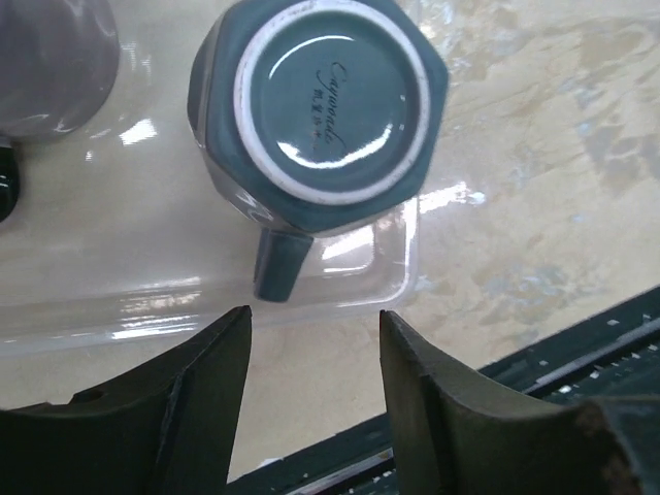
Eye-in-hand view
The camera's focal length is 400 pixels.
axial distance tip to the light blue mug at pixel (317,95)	7 mm
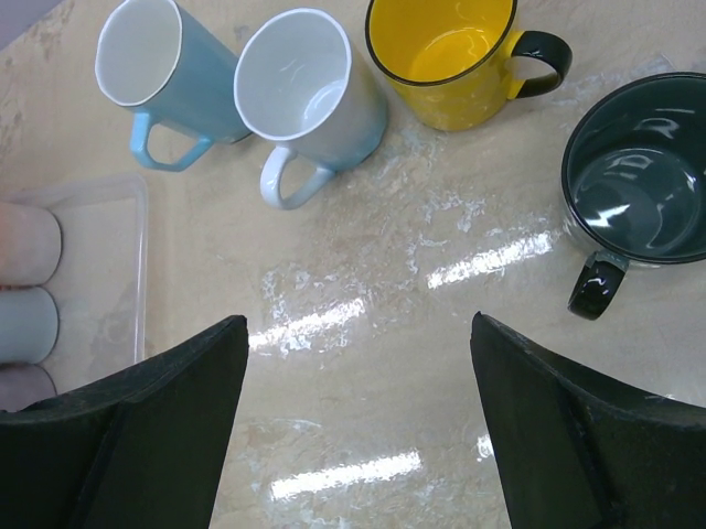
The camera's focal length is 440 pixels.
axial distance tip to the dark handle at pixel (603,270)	55 mm
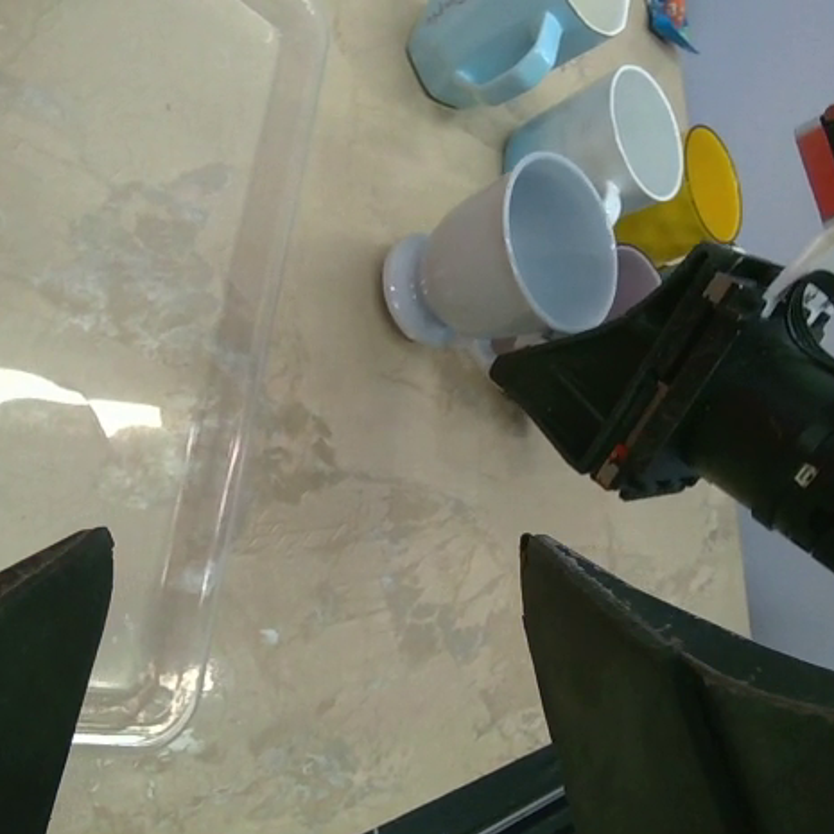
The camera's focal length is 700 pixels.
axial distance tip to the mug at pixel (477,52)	348 mm
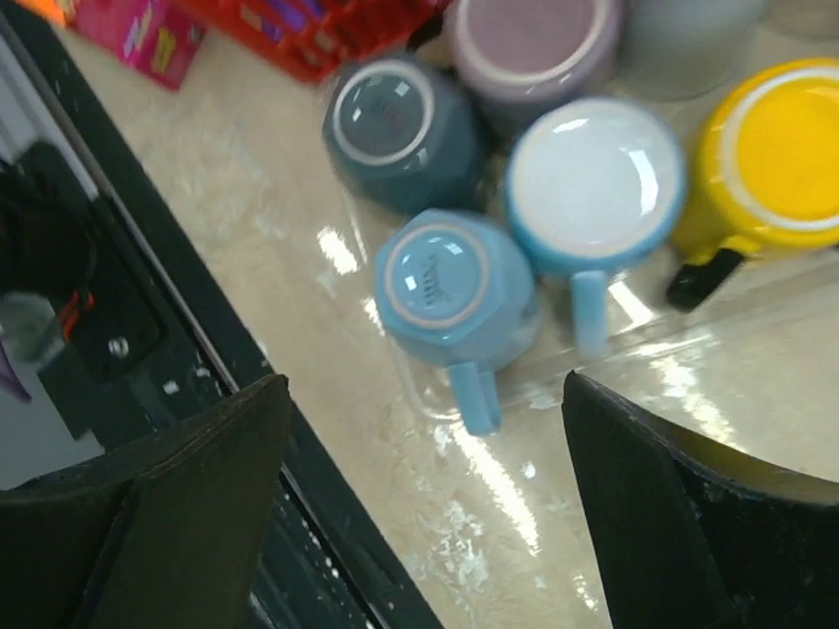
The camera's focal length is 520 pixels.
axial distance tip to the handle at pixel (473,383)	55 mm
